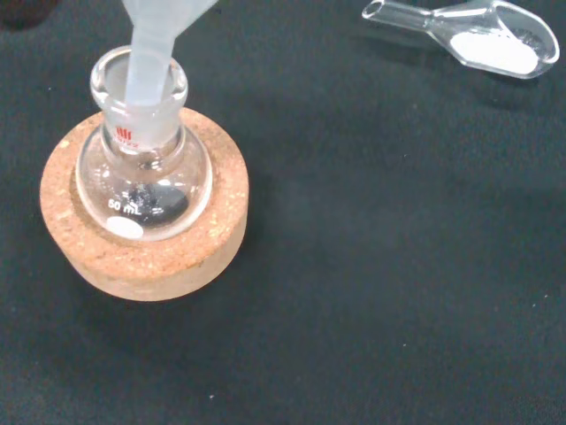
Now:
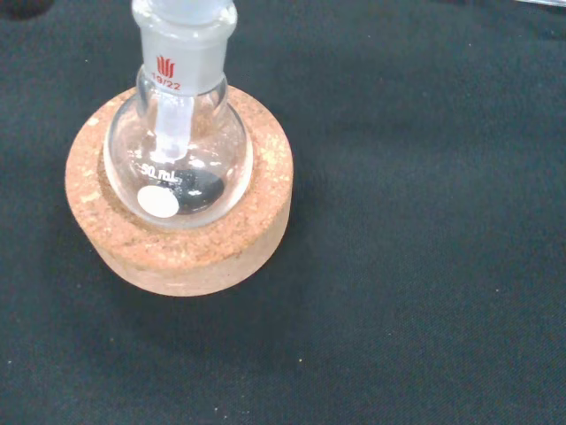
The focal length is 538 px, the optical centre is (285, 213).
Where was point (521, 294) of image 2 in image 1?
[458, 332]
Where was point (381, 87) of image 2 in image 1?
[349, 113]
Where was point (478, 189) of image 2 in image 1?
[430, 225]
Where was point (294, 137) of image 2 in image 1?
[257, 157]
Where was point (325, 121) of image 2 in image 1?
[289, 143]
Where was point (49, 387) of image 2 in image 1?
out of view
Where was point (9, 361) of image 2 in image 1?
out of view
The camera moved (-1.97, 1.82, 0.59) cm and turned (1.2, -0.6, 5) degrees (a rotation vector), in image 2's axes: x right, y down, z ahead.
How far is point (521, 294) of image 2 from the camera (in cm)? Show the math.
In image 1: (458, 332)
Lens distortion: small
Without the rotation = (458, 332) rotated by (-1.2, 0.6, -5) degrees = (475, 328)
Disparity in x = 475 - 521 = -46 px
Pixels from centre = 475 - 285 = 190 px
Depth = (focal length × move right - pixels from centre × move ahead) / disparity = (538 × (-1.97) - 190 × 0.59) / (-46) = (-1059.86 - 112.1) / (-46) = -1171.96 / (-46) = 25.5 cm
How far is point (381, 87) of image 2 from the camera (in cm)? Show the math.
In image 1: (349, 113)
Lens distortion: small
Without the rotation = (349, 113) rotated by (-1.2, 0.6, -5) degrees = (346, 119)
Disparity in x = 346 - 381 = -35 px
Pixels from centre = 346 - 285 = 61 px
Depth = (focal length × move right - pixels from centre × move ahead) / disparity = (538 × (-1.97) - 61 × 0.59) / (-35) = (-1059.86 - 35.99) / (-35) = -1095.85 / (-35) = 31.3 cm
